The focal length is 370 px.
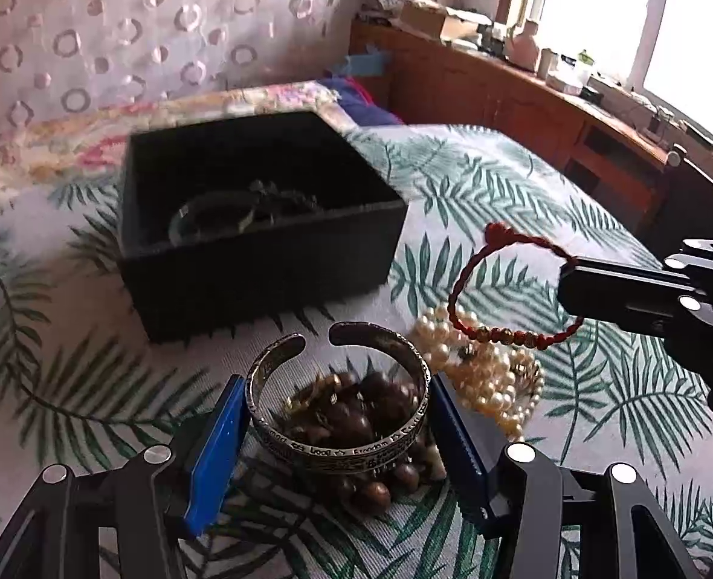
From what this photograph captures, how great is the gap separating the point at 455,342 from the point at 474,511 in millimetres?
102

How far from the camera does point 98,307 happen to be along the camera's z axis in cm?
16.3

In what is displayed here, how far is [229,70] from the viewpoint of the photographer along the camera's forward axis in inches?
65.94

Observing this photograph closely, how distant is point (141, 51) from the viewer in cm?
133.3

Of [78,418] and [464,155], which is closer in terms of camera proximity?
[78,418]

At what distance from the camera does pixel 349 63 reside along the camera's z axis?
1.56m

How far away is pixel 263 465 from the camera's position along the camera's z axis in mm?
130

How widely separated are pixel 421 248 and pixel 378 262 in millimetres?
59

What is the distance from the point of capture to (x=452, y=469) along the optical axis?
3.47 inches

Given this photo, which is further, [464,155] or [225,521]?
[464,155]

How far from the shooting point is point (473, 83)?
133.2cm

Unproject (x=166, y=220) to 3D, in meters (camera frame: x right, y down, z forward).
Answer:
(-0.120, -0.044, 0.211)

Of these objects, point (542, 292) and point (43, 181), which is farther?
point (43, 181)

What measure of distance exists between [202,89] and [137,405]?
2.05 m

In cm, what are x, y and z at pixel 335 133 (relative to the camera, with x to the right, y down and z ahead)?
(-1.2, -9.4, 21.1)

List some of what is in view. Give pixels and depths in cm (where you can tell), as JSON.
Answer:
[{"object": "red cord bracelet", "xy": [512, 287]}, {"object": "palm-leaf cloth", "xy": [37, 359], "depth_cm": 13.4}, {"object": "pearl strand", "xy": [485, 378]}, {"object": "black box", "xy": [255, 238], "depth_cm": 13.8}, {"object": "silver cuff bangle", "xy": [336, 408]}, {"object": "brown wooden beads", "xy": [364, 420], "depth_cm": 12.2}]

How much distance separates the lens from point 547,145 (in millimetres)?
1169

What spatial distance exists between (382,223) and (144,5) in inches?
76.98
